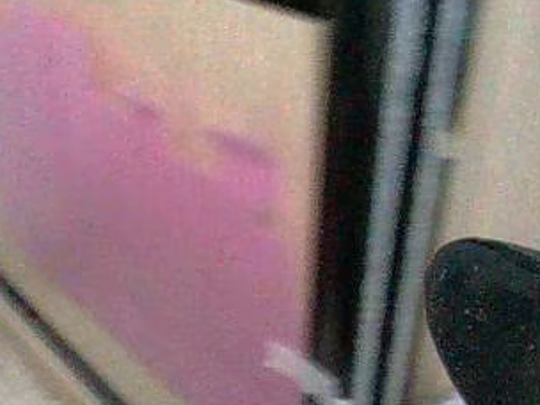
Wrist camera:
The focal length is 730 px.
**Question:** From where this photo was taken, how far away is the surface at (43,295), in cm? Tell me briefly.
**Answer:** The z-distance from the camera to the surface at (43,295) is 94.5 cm.

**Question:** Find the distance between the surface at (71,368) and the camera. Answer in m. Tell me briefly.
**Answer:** The camera sees the surface at (71,368) at a depth of 0.969 m.

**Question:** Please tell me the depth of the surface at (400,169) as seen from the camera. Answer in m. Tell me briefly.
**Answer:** The depth of the surface at (400,169) is 0.414 m.

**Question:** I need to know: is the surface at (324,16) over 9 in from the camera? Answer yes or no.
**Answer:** Yes.

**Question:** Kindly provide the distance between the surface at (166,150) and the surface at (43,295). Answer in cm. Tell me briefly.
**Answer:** Going straight from the surface at (166,150) to the surface at (43,295) covers 50.2 cm.

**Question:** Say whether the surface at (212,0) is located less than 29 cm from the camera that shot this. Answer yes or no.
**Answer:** No.

